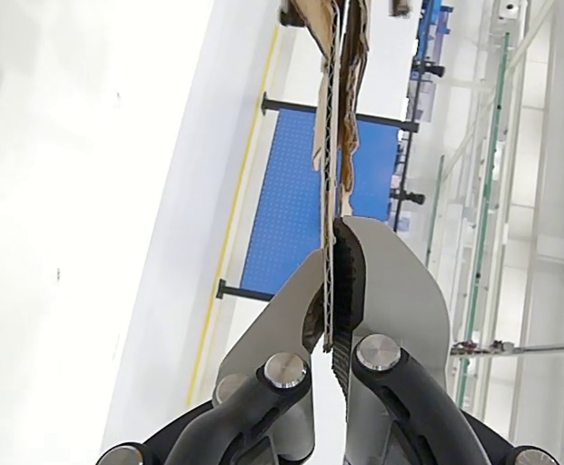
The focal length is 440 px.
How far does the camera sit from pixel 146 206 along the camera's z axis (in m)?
0.530

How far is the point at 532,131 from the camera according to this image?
4.924 metres

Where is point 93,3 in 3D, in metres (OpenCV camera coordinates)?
(-0.159, -0.191, 0.389)

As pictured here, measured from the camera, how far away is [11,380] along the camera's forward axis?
37.5 centimetres

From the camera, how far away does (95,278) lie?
463mm

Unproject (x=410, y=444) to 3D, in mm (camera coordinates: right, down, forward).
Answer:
(22, 38, 73)

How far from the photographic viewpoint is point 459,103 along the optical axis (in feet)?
16.311

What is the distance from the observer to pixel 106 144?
0.440m

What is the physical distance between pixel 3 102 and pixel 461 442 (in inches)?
14.22

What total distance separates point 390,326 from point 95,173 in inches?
15.63

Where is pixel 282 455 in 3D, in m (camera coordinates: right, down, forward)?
(-0.001, 0.044, 0.085)

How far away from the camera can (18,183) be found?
1.151 ft

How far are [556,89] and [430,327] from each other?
19.428ft

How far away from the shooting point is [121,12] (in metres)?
0.426

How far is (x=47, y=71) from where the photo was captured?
358 millimetres

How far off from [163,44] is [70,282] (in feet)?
0.880

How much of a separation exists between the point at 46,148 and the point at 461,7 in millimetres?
5979
